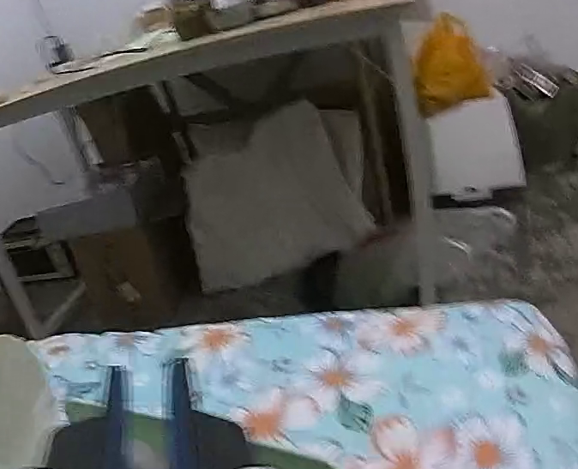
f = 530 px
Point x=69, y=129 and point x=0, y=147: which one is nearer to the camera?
point x=69, y=129
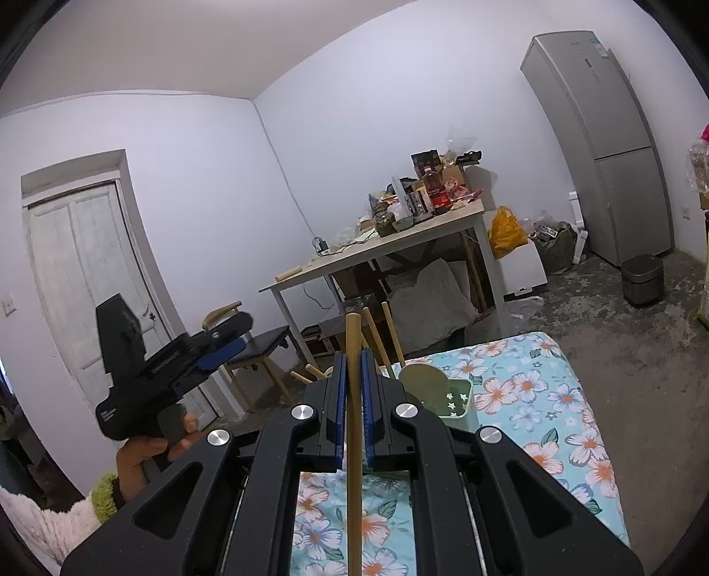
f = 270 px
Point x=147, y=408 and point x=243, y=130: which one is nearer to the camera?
point x=147, y=408
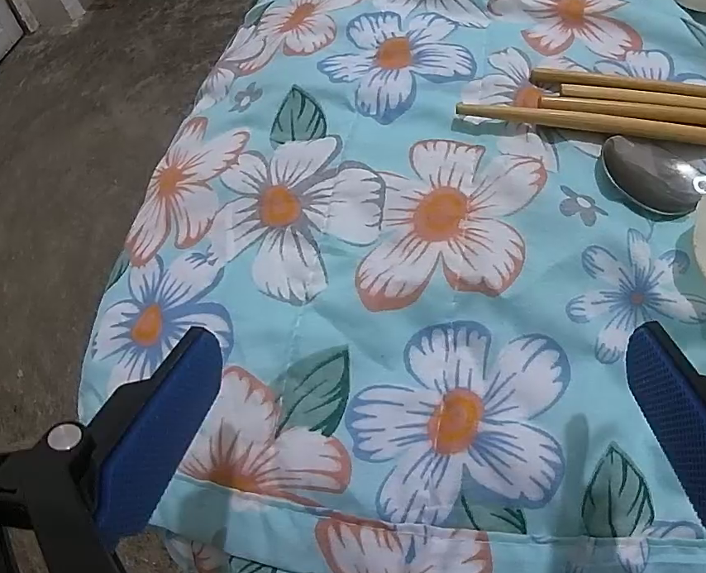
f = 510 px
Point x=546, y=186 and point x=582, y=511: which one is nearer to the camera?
point x=582, y=511
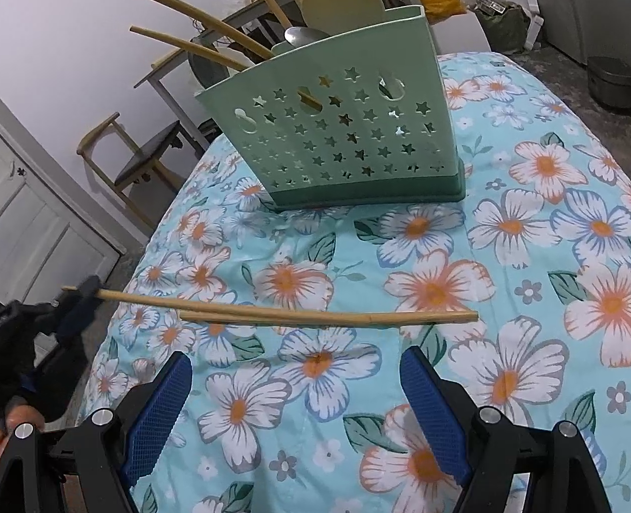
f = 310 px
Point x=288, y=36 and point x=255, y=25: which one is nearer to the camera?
point x=288, y=36
